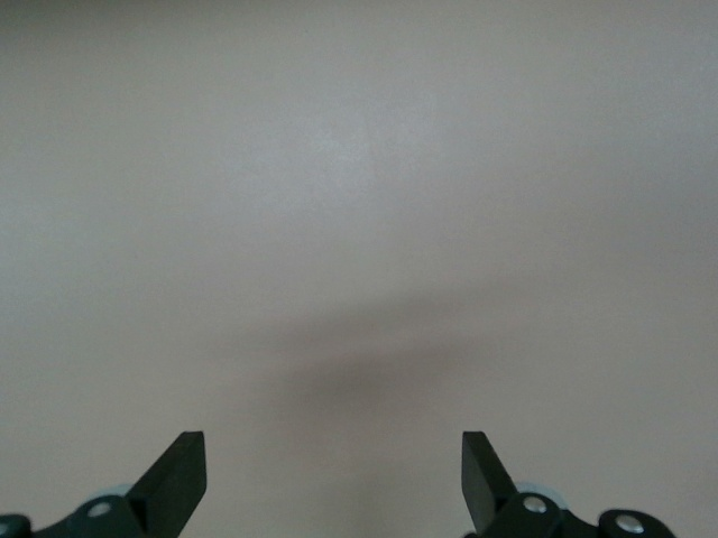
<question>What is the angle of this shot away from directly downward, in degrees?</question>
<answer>about 7°</answer>
